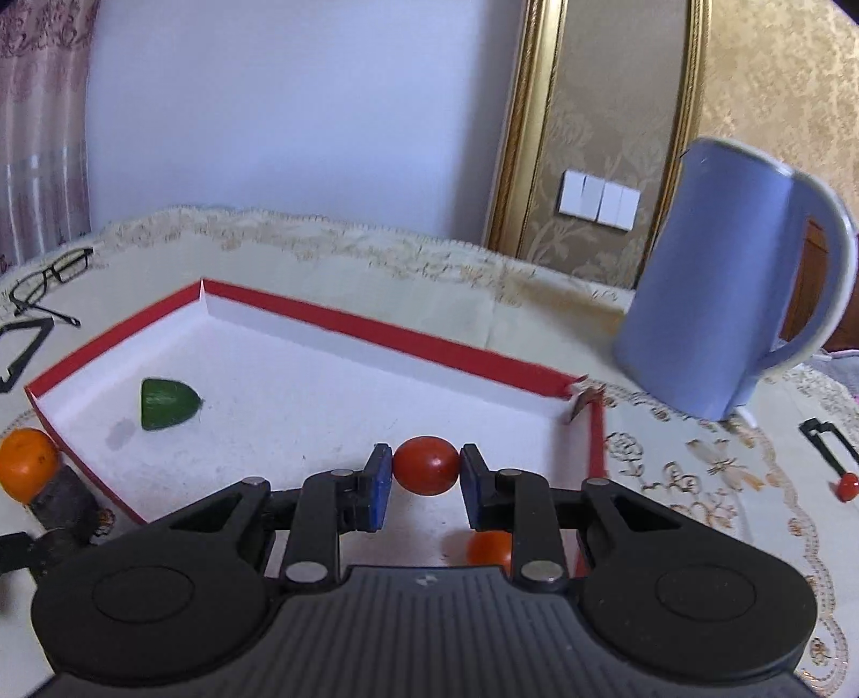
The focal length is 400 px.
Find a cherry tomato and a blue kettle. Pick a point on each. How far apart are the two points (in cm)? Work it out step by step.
Cherry tomato: pixel (424, 461), depth ≈ 13.2 cm
Blue kettle: pixel (699, 331), depth ≈ 26.4 cm
Gap in the image plane ≈ 22.3 cm
Depth gap = 26.4 − 13.2 = 13.2 cm
Straight-line distance = √(gap in the image plane² + depth gap²) = √(22.3² + 13.2²) = 25.9 cm
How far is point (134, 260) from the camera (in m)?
0.404
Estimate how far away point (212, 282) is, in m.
0.295
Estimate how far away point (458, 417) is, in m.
0.245
